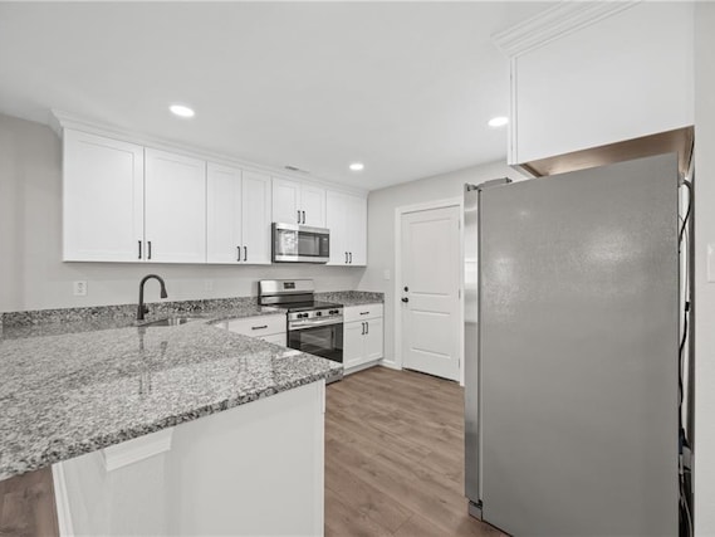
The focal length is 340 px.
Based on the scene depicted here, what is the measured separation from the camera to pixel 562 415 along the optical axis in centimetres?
139

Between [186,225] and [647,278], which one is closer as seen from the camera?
[647,278]

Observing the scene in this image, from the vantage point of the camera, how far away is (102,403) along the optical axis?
89cm

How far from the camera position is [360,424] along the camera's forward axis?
275 centimetres

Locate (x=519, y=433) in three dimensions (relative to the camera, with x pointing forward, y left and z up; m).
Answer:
(1.51, -0.73, -0.74)

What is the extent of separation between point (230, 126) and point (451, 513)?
9.59 ft

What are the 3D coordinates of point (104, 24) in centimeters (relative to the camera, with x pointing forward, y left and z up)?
(154, 115, 112)

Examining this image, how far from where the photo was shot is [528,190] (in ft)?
4.90

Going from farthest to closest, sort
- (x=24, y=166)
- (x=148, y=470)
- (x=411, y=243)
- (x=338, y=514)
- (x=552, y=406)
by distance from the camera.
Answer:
(x=411, y=243)
(x=24, y=166)
(x=338, y=514)
(x=552, y=406)
(x=148, y=470)

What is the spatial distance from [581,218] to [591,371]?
610 mm

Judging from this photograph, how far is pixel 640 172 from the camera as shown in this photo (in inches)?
48.0

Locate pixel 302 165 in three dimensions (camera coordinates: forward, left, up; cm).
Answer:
(356, 58, 109)

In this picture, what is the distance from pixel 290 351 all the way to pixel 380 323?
310cm

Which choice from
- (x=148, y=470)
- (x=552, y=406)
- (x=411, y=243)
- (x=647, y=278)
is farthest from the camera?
(x=411, y=243)

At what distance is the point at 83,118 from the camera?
95.9 inches

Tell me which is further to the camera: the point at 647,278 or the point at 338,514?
the point at 338,514

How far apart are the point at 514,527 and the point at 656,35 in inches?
84.3

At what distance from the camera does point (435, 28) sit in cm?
155

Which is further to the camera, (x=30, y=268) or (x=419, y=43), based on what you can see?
(x=30, y=268)

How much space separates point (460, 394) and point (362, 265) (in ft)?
6.73

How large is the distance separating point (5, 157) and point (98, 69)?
1274mm

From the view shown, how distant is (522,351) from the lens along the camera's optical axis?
1.51 m

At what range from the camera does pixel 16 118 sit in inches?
97.1
